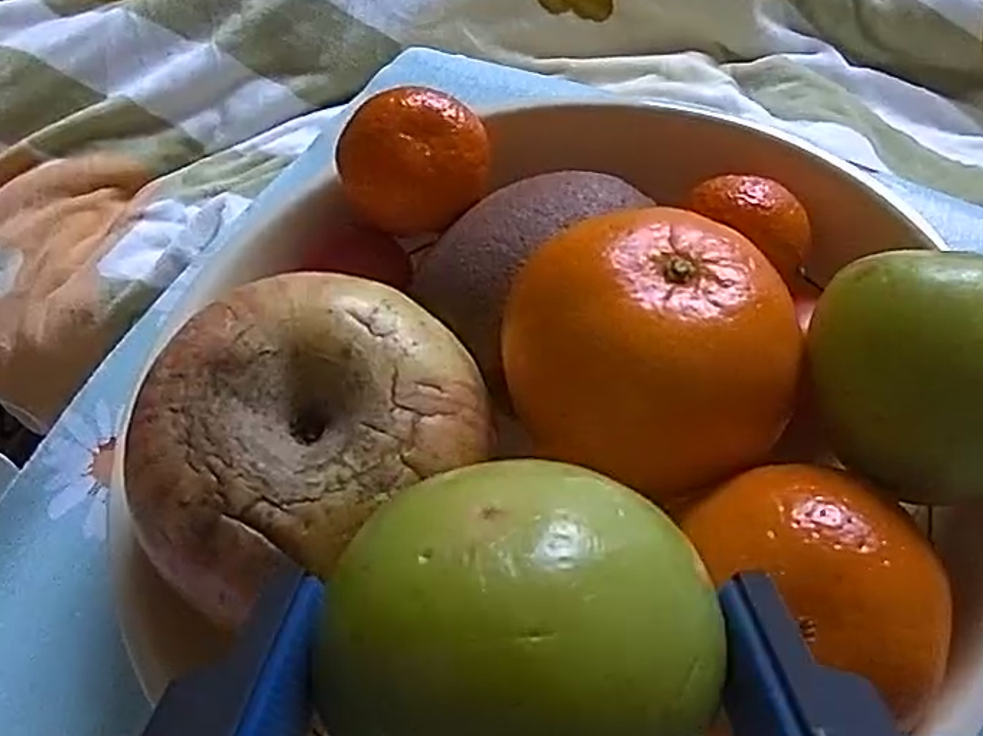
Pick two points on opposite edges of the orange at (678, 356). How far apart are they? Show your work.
Real span: about 5.7 cm
Edge pixels: (510, 293), (794, 401)
Span in pixels = sqrt((794 - 510)^2 + (401 - 293)^2) = 304 px
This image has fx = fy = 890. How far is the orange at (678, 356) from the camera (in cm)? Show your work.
Distance = focal length * real span / span in pixels = 890 * 5.7 / 304 = 16.7 cm
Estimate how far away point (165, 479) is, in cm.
14.1
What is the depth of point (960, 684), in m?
0.139
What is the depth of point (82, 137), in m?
0.601
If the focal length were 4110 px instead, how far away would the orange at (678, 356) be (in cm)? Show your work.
Distance = focal length * real span / span in pixels = 4110 * 5.7 / 304 = 77.1 cm
